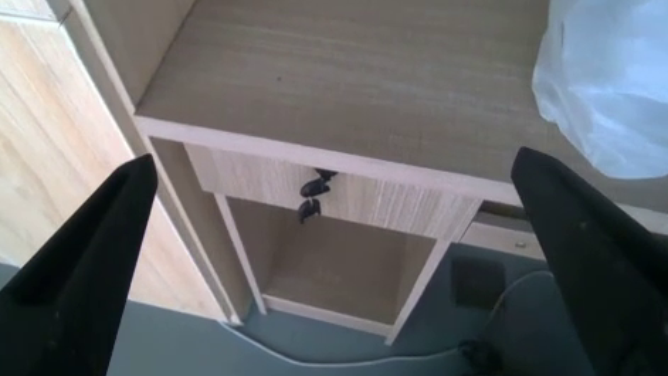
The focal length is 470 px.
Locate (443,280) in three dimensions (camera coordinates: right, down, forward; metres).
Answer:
(0.251, 0.217, 1.098)

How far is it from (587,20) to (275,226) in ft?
2.24

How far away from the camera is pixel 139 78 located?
403mm

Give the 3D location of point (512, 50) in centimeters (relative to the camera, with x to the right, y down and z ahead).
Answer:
(17.3, -13.4, 46.4)

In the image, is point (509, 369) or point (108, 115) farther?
point (509, 369)

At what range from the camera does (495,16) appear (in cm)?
49.0

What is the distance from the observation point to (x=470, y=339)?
1.03 metres

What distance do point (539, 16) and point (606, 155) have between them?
204mm

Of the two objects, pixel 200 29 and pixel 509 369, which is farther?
pixel 509 369

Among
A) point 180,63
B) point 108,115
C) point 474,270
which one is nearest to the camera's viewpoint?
point 108,115

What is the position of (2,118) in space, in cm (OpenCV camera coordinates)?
(-32.8, -6.9, 41.8)

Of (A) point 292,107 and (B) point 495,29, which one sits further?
(B) point 495,29

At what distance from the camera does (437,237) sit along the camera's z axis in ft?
1.70

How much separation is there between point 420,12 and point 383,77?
0.10m

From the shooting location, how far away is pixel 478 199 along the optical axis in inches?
17.32

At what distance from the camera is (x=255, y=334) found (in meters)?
1.02

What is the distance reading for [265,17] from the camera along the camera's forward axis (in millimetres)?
475

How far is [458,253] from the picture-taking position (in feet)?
3.73

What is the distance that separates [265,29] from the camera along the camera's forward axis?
0.47 metres

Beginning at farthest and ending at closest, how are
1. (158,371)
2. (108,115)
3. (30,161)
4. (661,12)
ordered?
1. (158,371)
2. (30,161)
3. (108,115)
4. (661,12)

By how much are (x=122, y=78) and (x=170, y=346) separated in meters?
0.79

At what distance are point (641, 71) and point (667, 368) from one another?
0.29m
